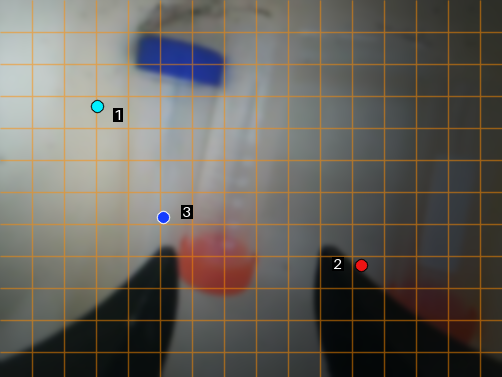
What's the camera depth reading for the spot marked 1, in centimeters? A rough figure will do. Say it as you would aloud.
Fourteen centimetres
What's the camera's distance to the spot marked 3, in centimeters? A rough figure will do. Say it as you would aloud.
Eighteen centimetres
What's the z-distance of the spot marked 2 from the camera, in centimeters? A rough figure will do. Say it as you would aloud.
Eighteen centimetres
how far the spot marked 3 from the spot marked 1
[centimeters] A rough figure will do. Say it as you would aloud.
Six centimetres
